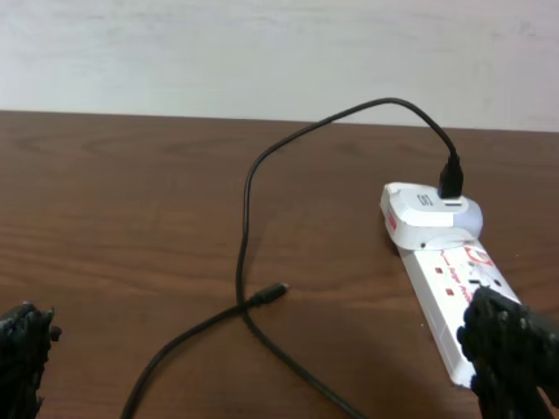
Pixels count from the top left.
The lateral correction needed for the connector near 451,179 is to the right.
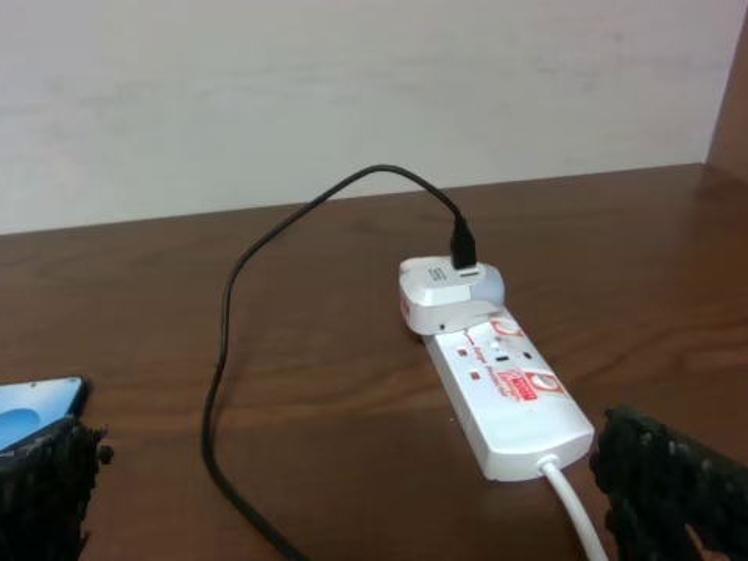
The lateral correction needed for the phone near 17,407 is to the left.
